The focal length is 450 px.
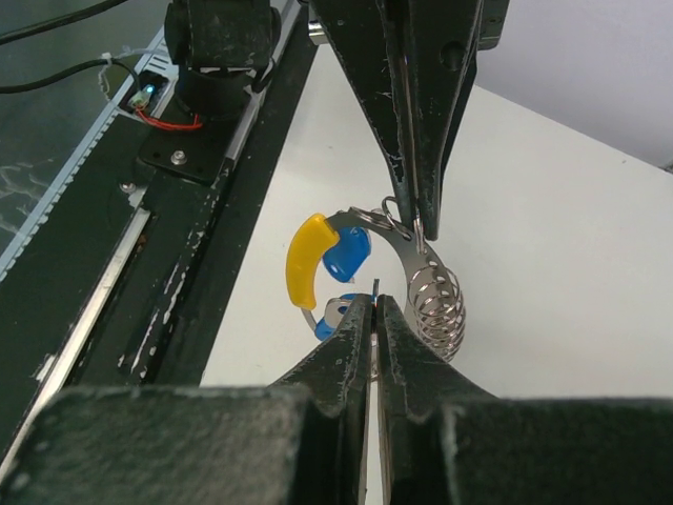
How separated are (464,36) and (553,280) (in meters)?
0.47

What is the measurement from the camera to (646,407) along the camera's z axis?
0.103 feet

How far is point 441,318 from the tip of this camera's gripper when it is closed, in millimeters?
58

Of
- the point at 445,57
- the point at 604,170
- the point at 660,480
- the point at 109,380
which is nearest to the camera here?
the point at 660,480

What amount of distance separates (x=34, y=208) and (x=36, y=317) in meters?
0.10

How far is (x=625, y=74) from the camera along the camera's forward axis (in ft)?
2.21

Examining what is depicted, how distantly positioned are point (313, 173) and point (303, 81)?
0.14 m

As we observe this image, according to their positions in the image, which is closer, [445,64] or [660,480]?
[660,480]

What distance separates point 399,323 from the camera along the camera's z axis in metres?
0.11

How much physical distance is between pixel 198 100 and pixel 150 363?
0.817 ft

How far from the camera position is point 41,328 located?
1.144ft

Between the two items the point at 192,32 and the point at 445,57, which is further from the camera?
the point at 192,32

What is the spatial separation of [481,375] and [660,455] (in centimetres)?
44.1

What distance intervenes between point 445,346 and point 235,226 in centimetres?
29.1

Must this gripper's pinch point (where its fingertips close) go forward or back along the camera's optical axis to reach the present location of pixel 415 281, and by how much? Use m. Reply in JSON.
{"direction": "forward", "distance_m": 0.043}

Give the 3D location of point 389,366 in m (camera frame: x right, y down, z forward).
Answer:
(0.011, 0.022, 0.088)

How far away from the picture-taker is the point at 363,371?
88mm

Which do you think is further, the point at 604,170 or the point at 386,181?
the point at 604,170

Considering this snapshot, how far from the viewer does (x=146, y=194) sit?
42.4 centimetres

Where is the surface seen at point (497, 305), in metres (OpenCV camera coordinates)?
(0.179, 0.059, 0.486)

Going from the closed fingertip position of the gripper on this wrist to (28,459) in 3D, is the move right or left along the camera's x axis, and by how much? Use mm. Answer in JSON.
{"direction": "left", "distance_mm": 34}

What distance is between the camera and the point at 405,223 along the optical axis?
0.18m

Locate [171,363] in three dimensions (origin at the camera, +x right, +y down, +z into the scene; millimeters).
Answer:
(-130, 89, 374)

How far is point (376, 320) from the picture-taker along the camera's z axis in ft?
0.40

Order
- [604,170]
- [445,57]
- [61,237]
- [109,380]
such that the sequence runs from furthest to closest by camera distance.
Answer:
[604,170], [61,237], [109,380], [445,57]

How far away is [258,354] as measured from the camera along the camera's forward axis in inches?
15.29

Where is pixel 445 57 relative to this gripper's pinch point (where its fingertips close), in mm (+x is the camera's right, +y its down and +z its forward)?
(21, -76, -15)
